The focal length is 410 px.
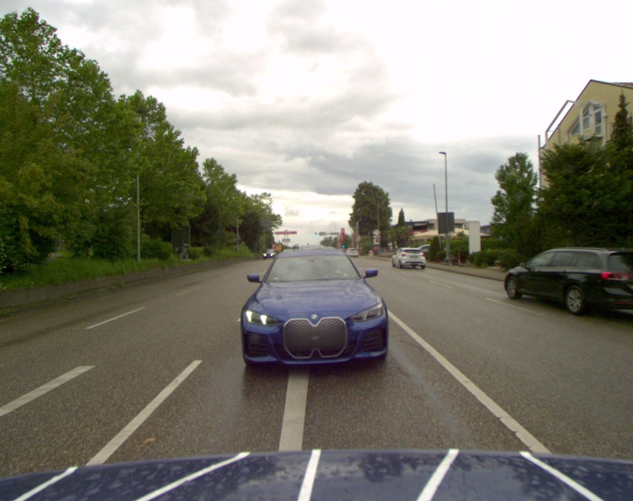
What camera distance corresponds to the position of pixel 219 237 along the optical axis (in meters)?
41.4

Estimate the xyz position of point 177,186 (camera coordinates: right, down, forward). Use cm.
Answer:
(-855, -396, 2517)

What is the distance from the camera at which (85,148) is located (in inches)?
683

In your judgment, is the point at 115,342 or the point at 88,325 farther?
the point at 88,325

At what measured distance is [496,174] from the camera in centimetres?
4620

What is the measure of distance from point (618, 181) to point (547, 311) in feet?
32.3

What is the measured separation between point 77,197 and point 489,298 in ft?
45.6

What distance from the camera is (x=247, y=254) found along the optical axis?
5585 cm

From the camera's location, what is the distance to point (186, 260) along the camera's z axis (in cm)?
2852

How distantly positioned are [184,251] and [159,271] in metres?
8.71

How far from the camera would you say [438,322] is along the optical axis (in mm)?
8469

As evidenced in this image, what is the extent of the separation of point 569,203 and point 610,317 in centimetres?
1096

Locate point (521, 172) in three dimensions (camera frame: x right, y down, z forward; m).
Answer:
(22.52, -8.50, 44.40)

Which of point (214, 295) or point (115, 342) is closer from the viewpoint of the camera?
point (115, 342)

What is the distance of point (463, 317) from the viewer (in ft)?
30.1

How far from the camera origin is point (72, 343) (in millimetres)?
7759

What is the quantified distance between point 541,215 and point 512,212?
28.1m

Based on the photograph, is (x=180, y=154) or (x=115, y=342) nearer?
(x=115, y=342)

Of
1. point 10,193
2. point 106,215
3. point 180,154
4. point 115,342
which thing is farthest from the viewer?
point 180,154

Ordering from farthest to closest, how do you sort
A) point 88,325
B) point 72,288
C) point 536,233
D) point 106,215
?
point 106,215 > point 536,233 > point 72,288 > point 88,325

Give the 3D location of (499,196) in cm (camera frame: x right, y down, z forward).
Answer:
(2068, -601, 4551)

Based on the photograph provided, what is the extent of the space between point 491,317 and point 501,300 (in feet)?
10.7

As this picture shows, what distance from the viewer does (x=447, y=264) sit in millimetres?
31248
